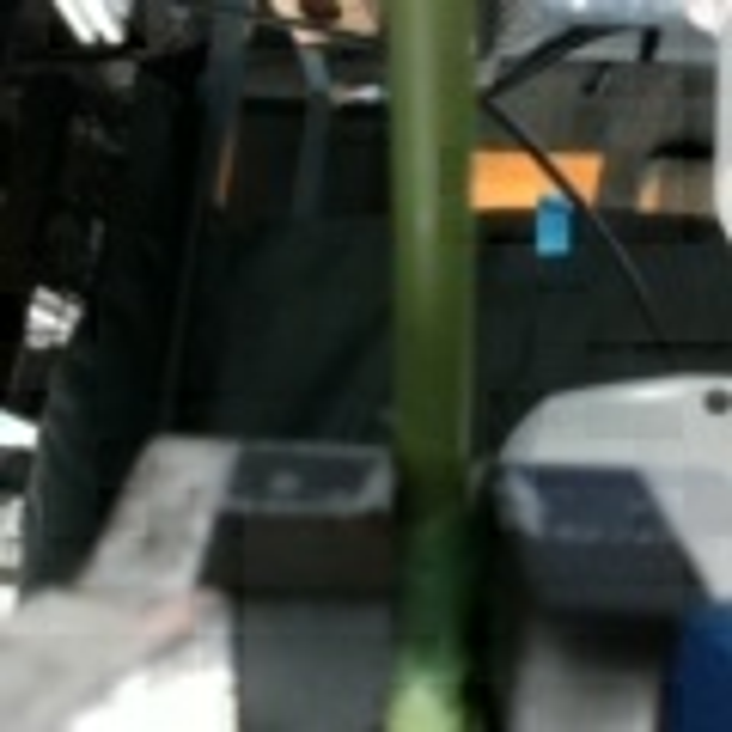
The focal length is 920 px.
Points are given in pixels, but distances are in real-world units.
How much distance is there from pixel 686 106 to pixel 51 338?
1.623m

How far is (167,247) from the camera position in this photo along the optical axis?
107.8cm

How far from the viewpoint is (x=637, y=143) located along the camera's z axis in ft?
6.870

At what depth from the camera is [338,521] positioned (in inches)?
2.46

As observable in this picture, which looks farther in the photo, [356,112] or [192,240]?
[356,112]

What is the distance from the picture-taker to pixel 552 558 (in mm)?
60

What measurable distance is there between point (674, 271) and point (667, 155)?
3.665ft

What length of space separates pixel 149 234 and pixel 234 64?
0.317 meters

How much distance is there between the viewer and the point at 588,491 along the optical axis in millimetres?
70

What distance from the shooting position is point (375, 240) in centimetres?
111.8

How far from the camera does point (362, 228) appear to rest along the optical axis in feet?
3.689

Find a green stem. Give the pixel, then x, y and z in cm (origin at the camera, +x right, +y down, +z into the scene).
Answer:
(430, 338), at (0.3, -0.5, 7.3)

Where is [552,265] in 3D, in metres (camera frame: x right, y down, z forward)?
(0.187, -0.155, 1.102)

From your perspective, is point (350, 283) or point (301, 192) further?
point (301, 192)

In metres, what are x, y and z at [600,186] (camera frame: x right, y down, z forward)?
(0.490, -0.499, 2.215)

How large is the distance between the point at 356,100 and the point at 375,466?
2.077m

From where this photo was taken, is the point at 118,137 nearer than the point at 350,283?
No

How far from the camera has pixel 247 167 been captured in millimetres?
2103
